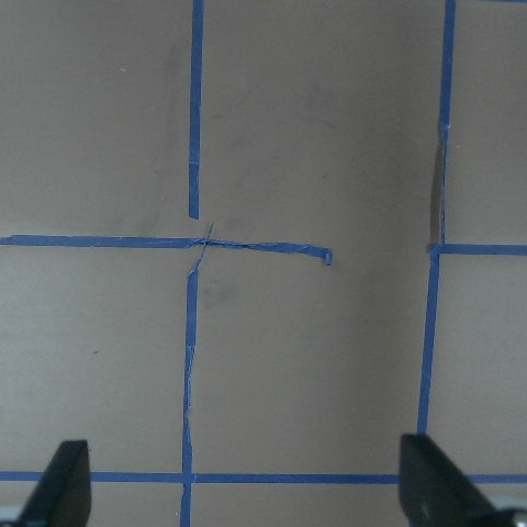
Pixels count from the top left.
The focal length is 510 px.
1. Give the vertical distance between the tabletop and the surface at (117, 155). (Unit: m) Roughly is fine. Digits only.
0.00
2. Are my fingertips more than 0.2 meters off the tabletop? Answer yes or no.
yes
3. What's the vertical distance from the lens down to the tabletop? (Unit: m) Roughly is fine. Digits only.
0.49
